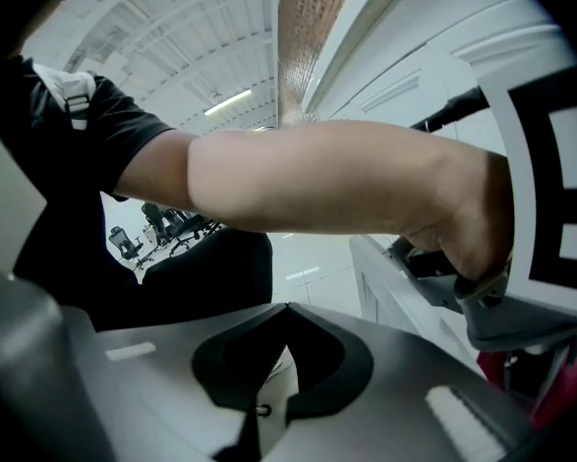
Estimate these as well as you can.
The depth of pixel (242, 108) is 372 centimetres.
The distance from the camera to pixel (201, 228) is 150 centimetres.
The range from the camera to pixel (324, 243) is 100 centimetres.
